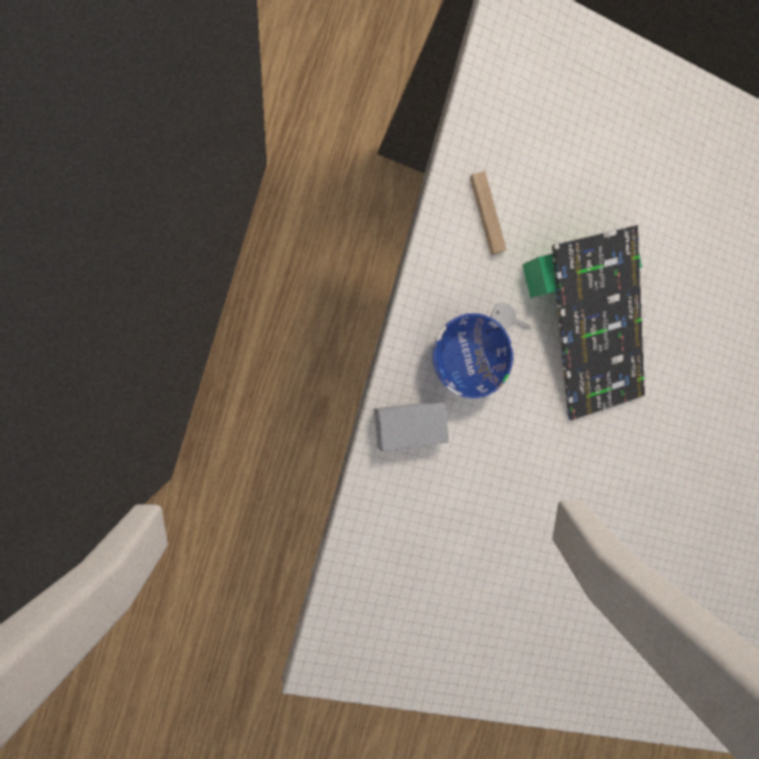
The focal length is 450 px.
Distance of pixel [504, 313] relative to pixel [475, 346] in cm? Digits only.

5

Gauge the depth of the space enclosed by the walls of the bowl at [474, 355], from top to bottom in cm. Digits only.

3

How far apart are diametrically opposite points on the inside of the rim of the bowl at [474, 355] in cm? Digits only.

8

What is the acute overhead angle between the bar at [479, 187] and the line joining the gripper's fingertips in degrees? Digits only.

73

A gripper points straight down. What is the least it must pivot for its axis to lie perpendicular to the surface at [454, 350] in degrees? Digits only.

0

